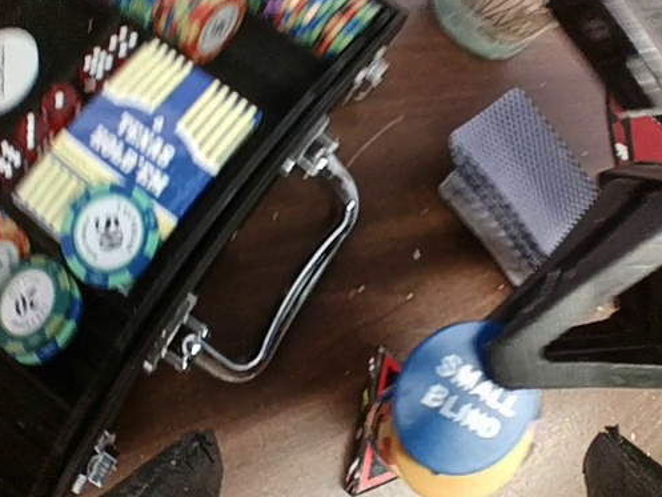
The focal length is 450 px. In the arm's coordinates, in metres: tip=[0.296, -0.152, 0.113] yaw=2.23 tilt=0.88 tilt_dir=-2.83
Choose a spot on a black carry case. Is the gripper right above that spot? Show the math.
Black carry case: at (32, 425)
Spot straight below the gripper: (320, 432)
Error right in the image ≈ -0.121 m
Error up in the image ≈ -0.010 m
Image right, in the arm's axes = (cos(yaw), sin(yaw)) = (cos(2.23), sin(2.23)) = (-0.612, 0.790)
Image up, in the arm's axes = (-sin(yaw), cos(yaw)) = (-0.790, -0.612)
Move = error right * image right + error up * image up = -0.121 * (-0.612, 0.790) + (-0.010) * (-0.790, -0.612) = (0.082, -0.089) m
New position = tip + move = (0.296, -0.152) + (0.082, -0.089) = (0.378, -0.241) m
Distance to move = sqrt(0.082^2 + (-0.089)^2) = 0.121 m
Lined up (within 0.02 m)? 0.121 >= 0.02, so no
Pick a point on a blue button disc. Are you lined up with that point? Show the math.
Blue button disc: at (458, 423)
Spot straight below the gripper: (320, 432)
Error right in the image ≈ 0.025 m
Error up in the image ≈ 0.007 m
Image right, in the arm's axes = (cos(yaw), sin(yaw)) = (cos(2.23), sin(2.23)) = (-0.612, 0.790)
Image up, in the arm's axes = (-sin(yaw), cos(yaw)) = (-0.790, -0.612)
Move = error right * image right + error up * image up = 0.025 * (-0.612, 0.790) + 0.007 * (-0.790, -0.612) = (-0.021, 0.015) m
New position = tip + move = (0.296, -0.152) + (-0.021, 0.015) = (0.275, -0.137) m
Distance to move = sqrt((-0.021)^2 + 0.015^2) = 0.026 m
Lined up (within 0.02 m)? 0.026 >= 0.02, so no
